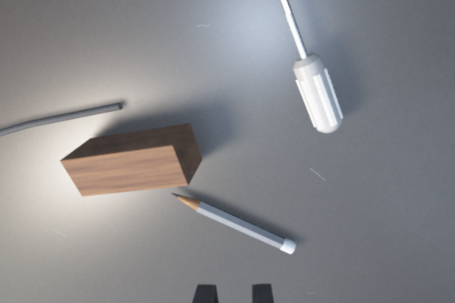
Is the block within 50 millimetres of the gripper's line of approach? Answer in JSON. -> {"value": false}
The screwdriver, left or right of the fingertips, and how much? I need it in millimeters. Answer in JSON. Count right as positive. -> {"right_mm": 39}
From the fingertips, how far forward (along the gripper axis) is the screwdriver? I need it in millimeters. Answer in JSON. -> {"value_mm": 97}
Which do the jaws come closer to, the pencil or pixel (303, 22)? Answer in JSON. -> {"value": "pencil"}
